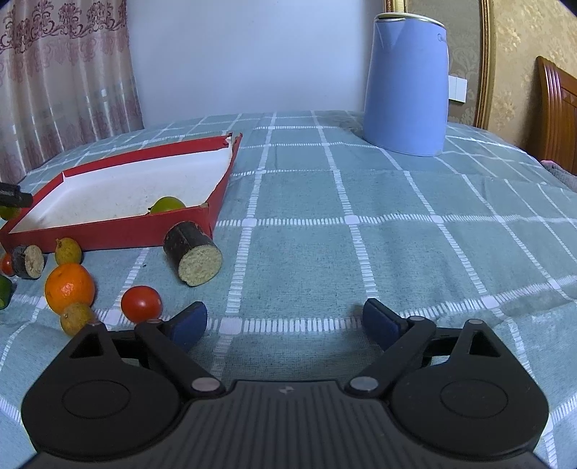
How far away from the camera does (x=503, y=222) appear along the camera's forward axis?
0.22 meters

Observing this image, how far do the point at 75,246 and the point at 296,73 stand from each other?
101.6 cm

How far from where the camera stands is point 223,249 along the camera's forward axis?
0.21 metres

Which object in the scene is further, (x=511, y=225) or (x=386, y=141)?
(x=386, y=141)

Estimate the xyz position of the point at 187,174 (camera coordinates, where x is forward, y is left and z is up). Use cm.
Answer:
(32.5, 12.6, 8.5)

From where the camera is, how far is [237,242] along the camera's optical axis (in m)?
0.21

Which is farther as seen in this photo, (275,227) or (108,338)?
(275,227)

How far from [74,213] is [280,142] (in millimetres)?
325

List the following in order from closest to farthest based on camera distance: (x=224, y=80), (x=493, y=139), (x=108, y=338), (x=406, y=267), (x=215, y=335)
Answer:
(x=108, y=338), (x=215, y=335), (x=406, y=267), (x=493, y=139), (x=224, y=80)

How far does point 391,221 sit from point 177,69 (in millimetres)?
1253

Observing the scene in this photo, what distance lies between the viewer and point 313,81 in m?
0.93

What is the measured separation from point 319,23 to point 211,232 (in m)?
1.00

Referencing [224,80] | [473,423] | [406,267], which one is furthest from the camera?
[224,80]

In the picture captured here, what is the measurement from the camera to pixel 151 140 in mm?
497

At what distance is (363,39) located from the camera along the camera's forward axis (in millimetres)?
763

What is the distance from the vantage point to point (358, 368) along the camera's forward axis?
0.414 feet

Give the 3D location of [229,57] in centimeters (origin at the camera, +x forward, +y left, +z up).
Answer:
(93.2, 23.7, 77.1)

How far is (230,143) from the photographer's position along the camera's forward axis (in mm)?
343

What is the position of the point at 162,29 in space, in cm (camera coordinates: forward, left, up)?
(87.9, 58.0, 99.4)

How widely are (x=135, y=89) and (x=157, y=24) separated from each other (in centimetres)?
37.7

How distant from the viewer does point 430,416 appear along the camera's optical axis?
0.04 meters

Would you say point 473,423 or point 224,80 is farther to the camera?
point 224,80

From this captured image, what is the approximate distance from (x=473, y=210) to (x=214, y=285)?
0.879 ft
